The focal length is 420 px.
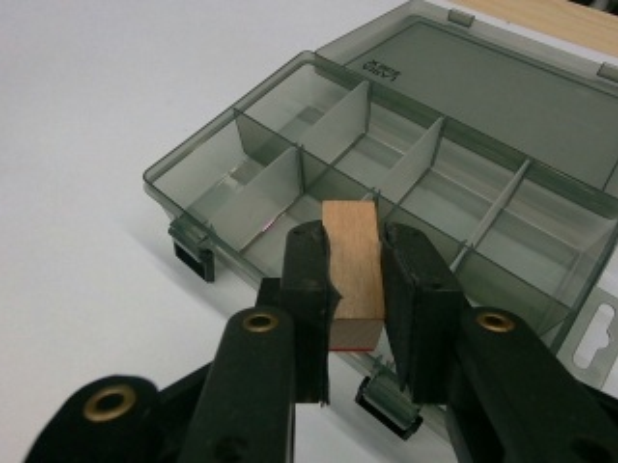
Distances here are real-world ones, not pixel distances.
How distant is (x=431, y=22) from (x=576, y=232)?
7.76 inches

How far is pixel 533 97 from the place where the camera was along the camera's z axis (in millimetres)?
277

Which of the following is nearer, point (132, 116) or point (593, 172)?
point (593, 172)

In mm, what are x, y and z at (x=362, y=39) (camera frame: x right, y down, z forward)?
(38, -138, 301)

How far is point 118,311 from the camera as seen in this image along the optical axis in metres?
0.216

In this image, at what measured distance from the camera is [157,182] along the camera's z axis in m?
0.214

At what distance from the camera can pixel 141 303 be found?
21.8 cm

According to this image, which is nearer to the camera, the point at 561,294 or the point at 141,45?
the point at 561,294

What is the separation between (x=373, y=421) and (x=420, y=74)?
0.229m

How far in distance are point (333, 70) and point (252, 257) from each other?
125 mm

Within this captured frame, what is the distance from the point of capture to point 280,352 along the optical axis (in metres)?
0.061

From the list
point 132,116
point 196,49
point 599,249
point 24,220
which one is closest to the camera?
point 599,249

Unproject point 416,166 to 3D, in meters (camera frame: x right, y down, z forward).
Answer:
(0.059, -0.036, 0.230)

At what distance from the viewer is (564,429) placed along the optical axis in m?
0.047

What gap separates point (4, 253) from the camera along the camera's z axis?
0.782 ft

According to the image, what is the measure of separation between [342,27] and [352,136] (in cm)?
13.3

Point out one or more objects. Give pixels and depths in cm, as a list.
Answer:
- open compartment box (410, 182): 23.8 cm
- small wooden block (352, 269): 8.9 cm

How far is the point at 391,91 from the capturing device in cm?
23.4
